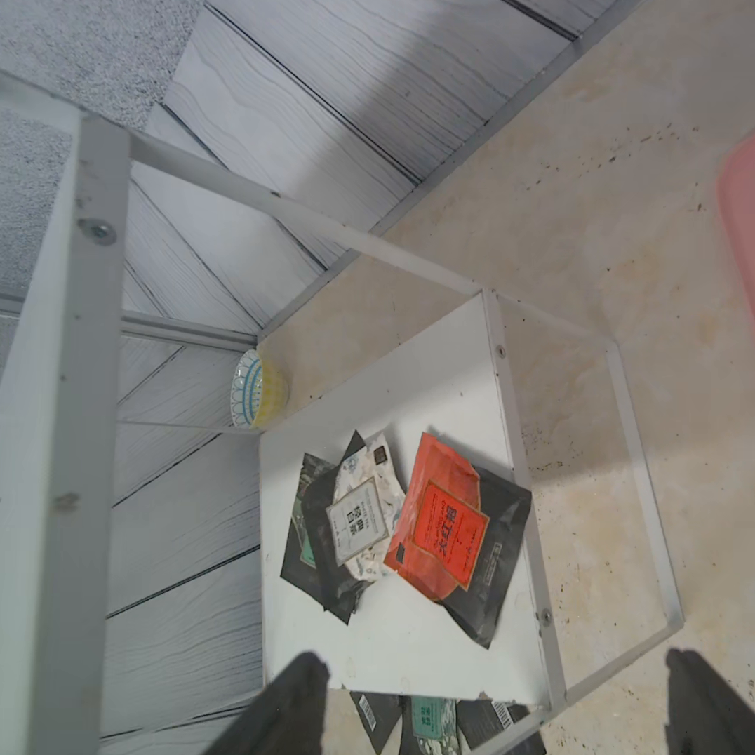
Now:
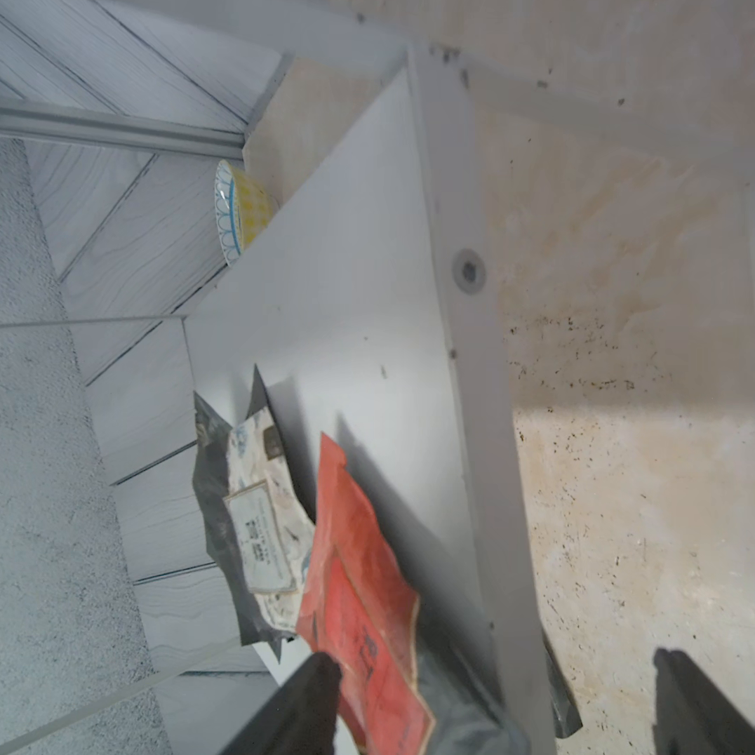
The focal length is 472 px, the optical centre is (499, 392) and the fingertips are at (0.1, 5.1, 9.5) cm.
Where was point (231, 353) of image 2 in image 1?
[326, 434]
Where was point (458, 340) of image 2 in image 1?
[499, 371]
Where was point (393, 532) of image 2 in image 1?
[467, 455]
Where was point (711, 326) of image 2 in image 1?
[599, 421]
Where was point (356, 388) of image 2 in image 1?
[443, 408]
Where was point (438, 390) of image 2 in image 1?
[490, 392]
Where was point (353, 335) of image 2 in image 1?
[444, 385]
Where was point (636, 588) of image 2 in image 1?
[576, 604]
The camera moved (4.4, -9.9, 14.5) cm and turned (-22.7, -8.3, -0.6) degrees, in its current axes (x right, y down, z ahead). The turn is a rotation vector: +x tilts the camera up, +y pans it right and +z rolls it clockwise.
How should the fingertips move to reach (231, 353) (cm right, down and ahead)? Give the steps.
Same point in image 1: (326, 434)
Lens distortion: small
Corrected for the turn = (326, 434) rotated by (22.7, 8.3, 0.6) degrees = (396, 243)
Shift in x = 396 - 231 = 165 px
Pixels from centre = 396 - 499 = -103 px
Depth = (focal length · move right - pixels from centre · move ahead) / shift = (472 · 4.4 - (-103) · 14.5) / 165 = (2076.8 - (-1493.5)) / 165 = 3570.3 / 165 = 21.6 cm
Right of the camera = (x - centre x) · depth / focal length = (231 - 499) · 21.6 / 472 = -12.3 cm
Down from the camera = (y - centre y) · depth / focal length = (353 - 392) · 21.6 / 472 = -1.8 cm
Offset = (right, down, depth) - fingertips = (-12.3, -1.8, 21.6) - (0.1, 5.1, 9.5) = (-12.4, -6.9, 12.1) cm
Between the fingers? no
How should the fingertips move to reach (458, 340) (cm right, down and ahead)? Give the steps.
Same point in image 1: (499, 371)
Lens distortion: small
Corrected for the turn = (499, 371) rotated by (22.7, 8.3, 0.6) degrees = (574, 168)
Shift in y = 168 - 340 = -172 px
Pixels from centre = 168 - 392 = -224 px
Depth = (focal length · move down - pixels from centre · move ahead) / shift = (472 · (-9.9) - (-224) · 14.5) / (-172) = (-4672.8 - (-3248)) / (-172) = -1424.8 / (-172) = 8.3 cm
Right of the camera = (x - centre x) · depth / focal length = (458 - 499) · 8.3 / 472 = -0.7 cm
Down from the camera = (y - centre y) · depth / focal length = (340 - 392) · 8.3 / 472 = -0.9 cm
Offset = (right, down, depth) - fingertips = (-0.7, -0.9, 8.3) - (0.1, 5.1, 9.5) = (-0.8, -6.0, -1.2) cm
Between the fingers? no
